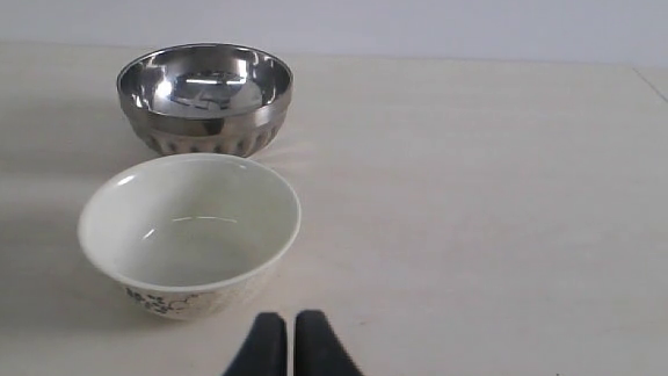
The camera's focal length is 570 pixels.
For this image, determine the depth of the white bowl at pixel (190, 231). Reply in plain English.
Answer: Maybe 393mm.
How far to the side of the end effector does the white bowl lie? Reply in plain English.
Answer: Just about 68mm to the left.
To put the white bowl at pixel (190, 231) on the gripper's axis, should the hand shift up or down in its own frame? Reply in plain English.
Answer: It's down.
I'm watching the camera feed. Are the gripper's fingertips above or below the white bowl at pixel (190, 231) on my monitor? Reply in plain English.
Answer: The gripper's fingertips appear below the white bowl at pixel (190, 231) in the frame.
